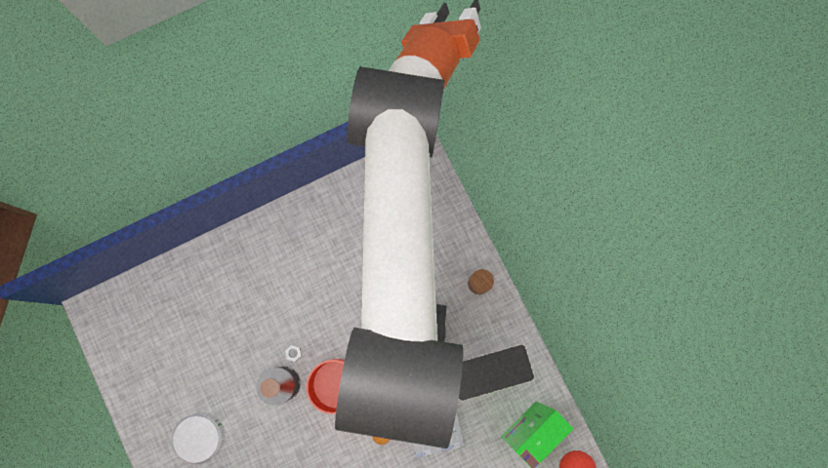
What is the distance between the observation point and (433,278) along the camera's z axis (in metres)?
0.765

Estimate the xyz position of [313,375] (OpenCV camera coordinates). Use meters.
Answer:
(-0.175, 0.248, 1.274)

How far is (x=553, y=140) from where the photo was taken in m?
2.022

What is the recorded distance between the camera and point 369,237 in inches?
30.70

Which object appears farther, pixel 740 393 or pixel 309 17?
pixel 309 17

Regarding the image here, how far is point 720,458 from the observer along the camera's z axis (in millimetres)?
1900

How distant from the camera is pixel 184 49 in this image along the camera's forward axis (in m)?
2.051

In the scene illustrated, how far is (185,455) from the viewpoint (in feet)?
4.099

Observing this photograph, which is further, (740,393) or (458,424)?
(740,393)

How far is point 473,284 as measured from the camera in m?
1.276

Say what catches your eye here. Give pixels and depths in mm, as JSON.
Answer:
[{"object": "box", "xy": [537, 433], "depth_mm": 1119}, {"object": "bottle", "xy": [278, 385], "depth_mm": 1161}]

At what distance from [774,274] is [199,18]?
1.739m

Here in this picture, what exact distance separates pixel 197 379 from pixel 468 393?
482mm

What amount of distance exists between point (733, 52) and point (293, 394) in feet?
5.223

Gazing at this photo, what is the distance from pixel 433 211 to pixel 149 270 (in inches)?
20.79

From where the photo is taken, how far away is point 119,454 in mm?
1889

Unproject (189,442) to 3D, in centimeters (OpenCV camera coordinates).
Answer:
(-38.4, 35.8, 125.3)

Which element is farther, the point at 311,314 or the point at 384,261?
the point at 311,314
